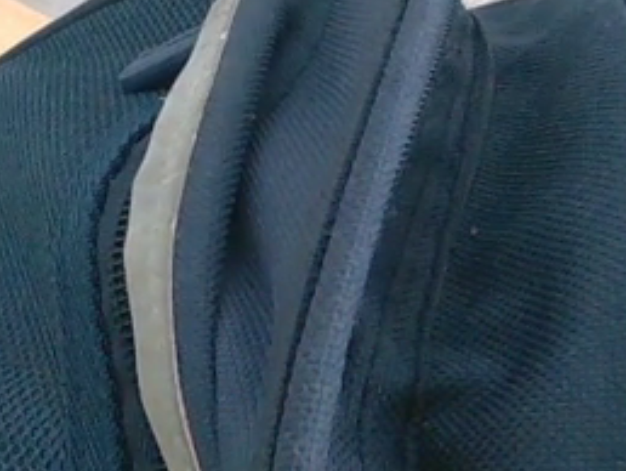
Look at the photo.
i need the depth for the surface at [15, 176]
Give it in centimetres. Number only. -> 14.7
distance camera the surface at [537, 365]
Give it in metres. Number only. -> 0.107
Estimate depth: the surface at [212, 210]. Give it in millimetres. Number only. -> 114
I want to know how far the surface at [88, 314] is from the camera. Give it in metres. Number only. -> 0.131
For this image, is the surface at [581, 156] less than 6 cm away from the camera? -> No.
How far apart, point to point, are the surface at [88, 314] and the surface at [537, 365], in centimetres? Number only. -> 6.1
